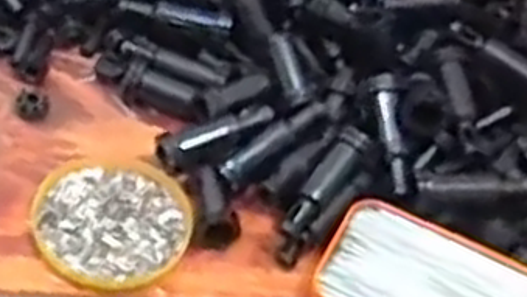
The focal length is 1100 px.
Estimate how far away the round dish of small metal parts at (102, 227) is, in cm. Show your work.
Opposite edges: (29, 227), (193, 227)
Physical size ≈ 8.8 cm
Size in pixels = 193 − 29 = 164 px
Distance = focal length × physical size ÷ size in pixels = 1100 × 8.8 ÷ 164 = 59.0 cm
